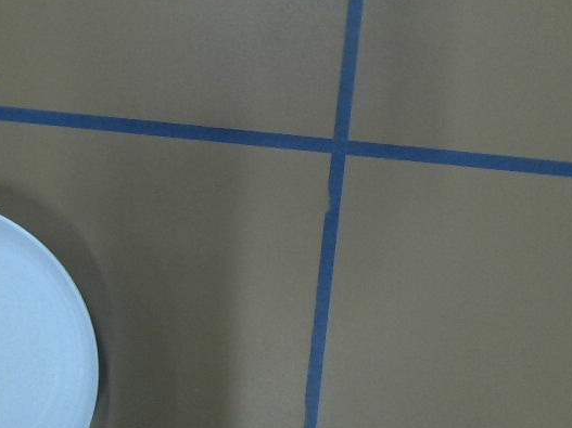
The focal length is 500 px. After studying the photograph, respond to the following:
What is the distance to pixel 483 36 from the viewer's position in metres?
0.356

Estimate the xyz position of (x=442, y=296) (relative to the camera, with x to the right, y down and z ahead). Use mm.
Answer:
(110, 58, 356)

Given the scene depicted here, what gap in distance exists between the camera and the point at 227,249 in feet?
1.164

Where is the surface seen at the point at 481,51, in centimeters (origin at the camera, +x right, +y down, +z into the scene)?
(13.5, -11.2, 35.6)

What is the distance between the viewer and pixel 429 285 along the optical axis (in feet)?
1.167

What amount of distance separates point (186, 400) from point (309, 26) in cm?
28.0

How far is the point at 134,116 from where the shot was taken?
354mm

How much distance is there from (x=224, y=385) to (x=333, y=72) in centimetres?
23.5

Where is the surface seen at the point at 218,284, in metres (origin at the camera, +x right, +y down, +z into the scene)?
(-0.048, 0.050, 0.355)

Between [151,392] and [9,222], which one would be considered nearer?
[9,222]

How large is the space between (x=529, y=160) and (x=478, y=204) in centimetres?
4.6

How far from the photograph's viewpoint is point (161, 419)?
1.164 ft

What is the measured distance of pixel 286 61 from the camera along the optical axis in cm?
35.5

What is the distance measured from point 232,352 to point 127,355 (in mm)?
76

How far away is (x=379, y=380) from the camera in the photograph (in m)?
0.355

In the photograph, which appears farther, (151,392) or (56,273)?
(151,392)

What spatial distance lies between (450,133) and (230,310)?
0.198 meters

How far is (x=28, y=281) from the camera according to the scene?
34.8cm

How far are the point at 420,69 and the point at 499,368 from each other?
217 mm

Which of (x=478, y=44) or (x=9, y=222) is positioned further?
(x=478, y=44)

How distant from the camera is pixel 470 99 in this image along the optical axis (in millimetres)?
356
